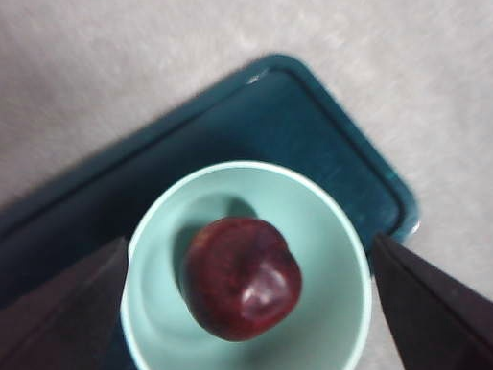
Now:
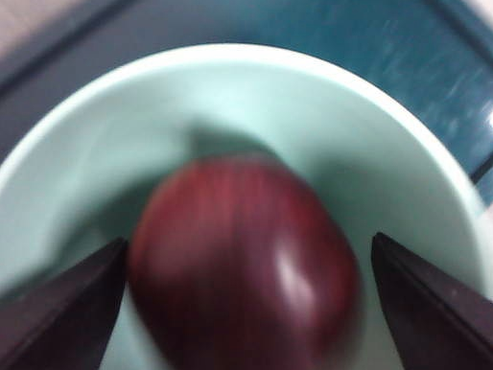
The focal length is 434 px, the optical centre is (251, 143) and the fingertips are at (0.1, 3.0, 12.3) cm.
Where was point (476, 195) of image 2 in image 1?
[367, 263]
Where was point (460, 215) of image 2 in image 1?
[358, 274]
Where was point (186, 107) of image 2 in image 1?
[225, 190]
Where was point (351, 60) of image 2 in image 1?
[306, 172]
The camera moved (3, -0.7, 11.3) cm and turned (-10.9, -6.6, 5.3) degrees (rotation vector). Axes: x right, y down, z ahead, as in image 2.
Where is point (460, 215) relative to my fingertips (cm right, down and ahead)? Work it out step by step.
Same point in image 1: (358, 274)
Lens distortion: small
Corrected for the turn = (358, 274) rotated by (10.9, 6.6, -5.3) degrees = (416, 178)
Parallax in x = 416 - 460 = -44 px
Pixels from centre = 416 - 251 = 165 px
Depth = (focal length * move right - pixels from centre * move ahead) / parallax = (434 * 3 - 165 * 11.3) / (-44) = (1302 - 1864.5) / (-44) = -562.5 / (-44) = 12.8 cm
Right of the camera = (x - centre x) * depth / focal length = (460 - 251) * 12.8 / 434 = 6.2 cm
Down from the camera = (y - centre y) * depth / focal length = (215 - 143) * 12.8 / 434 = 2.1 cm
From the fingertips = (right, down, depth) - fingertips = (6.2, 2.1, 12.8) - (0.1, 3.0, 12.3) = (6.1, -0.9, 0.5) cm
Between the fingers? no
